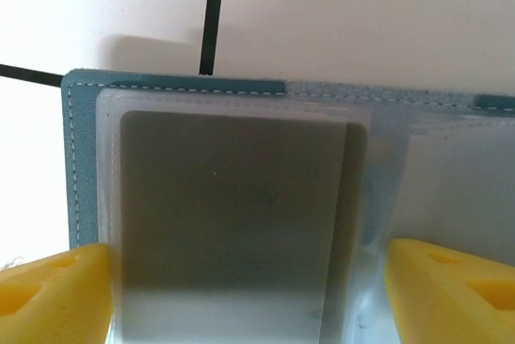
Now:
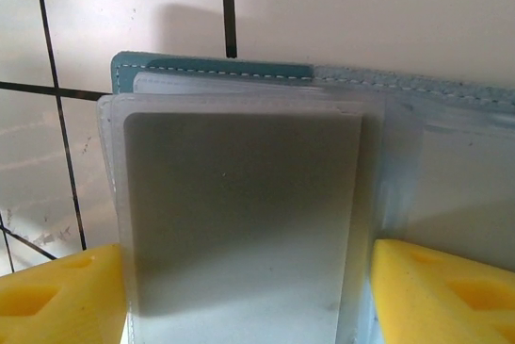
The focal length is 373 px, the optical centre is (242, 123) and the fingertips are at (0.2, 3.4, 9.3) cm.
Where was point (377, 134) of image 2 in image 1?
[362, 137]
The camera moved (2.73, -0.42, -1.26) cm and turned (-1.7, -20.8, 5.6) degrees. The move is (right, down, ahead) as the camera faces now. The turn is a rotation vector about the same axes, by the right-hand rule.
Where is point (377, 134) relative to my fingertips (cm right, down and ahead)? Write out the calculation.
Match in image 1: (362, 137)
Lens distortion: small
With the camera's turn undone = (362, 137) rotated by (1.7, 20.8, -5.6) degrees = (540, 106)
Disparity in x = 540 - 377 = 163 px
Pixels from centre = 540 - 242 = 298 px
Depth = (focal length * move right - pixels from centre * move ahead) / disparity = (373 * 2.73 - 298 * (-1.26)) / 163 = (1018.29 - (-375.48)) / 163 = 1393.77 / 163 = 8.6 cm
Right of the camera = (x - centre x) * depth / focal length = (377 - 242) * 8.6 / 373 = 3.1 cm
Down from the camera = (y - centre y) * depth / focal length = (134 - 123) * 8.6 / 373 = 0.3 cm
From the fingertips = (right, down, depth) - fingertips = (3.1, 0.3, 8.6) - (0.2, 3.4, 9.3) = (2.9, -3.1, -0.7) cm
Between the fingers? no
